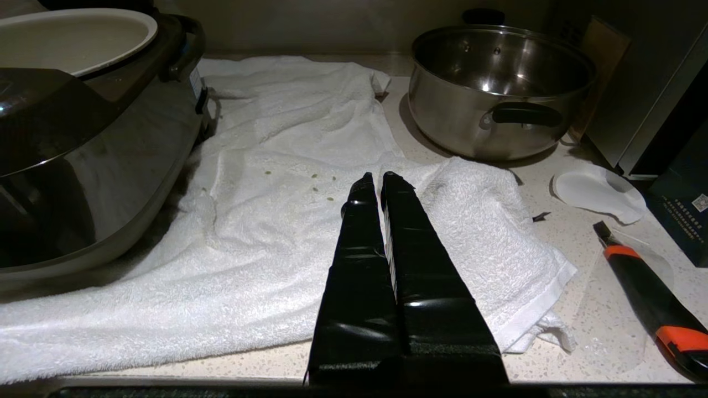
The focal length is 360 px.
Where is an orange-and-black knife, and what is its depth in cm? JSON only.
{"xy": [670, 322], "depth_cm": 31.2}
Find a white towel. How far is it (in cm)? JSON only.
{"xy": [214, 294], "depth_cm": 33.3}
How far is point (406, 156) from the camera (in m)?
0.501
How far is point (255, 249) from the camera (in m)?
0.374
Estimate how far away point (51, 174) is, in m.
0.255
